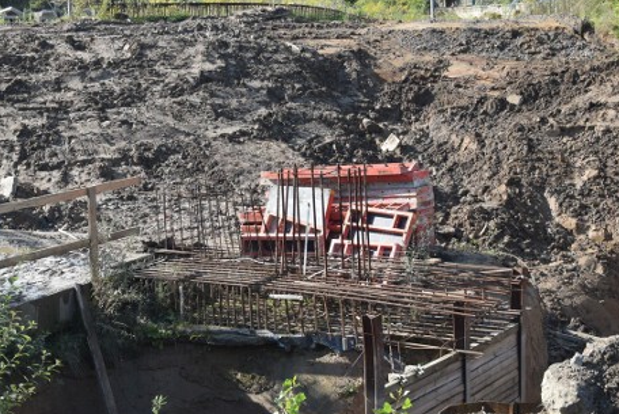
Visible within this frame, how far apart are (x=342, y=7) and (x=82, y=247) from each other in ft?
104

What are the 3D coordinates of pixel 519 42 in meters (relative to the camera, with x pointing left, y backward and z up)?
(-4.34, -23.70, 3.40)

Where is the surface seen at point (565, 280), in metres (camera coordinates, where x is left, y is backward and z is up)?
(-3.31, -14.74, -0.95)

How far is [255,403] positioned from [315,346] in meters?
0.84

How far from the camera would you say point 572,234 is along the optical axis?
16.3 m

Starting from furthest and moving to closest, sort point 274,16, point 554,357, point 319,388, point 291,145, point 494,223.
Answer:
point 274,16
point 291,145
point 494,223
point 554,357
point 319,388

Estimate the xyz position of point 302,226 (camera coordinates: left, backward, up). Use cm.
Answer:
(9, -1320, -22)

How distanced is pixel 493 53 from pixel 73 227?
1130 cm

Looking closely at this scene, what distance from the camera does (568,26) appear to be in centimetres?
2444

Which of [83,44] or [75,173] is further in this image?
[83,44]

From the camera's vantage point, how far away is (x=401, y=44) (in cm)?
2507

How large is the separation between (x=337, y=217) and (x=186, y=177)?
16.7 ft

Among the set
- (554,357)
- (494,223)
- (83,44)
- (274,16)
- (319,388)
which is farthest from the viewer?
(274,16)

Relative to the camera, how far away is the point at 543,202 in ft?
55.9

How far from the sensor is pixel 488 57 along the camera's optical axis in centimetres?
2330

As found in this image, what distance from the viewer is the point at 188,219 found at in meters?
15.8

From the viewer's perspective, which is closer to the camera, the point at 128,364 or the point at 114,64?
the point at 128,364

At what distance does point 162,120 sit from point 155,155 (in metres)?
1.57

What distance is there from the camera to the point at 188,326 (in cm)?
1107

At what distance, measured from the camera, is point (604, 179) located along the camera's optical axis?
674 inches

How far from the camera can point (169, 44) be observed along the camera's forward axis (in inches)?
910

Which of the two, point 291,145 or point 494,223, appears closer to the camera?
point 494,223

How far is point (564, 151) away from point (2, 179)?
875 centimetres
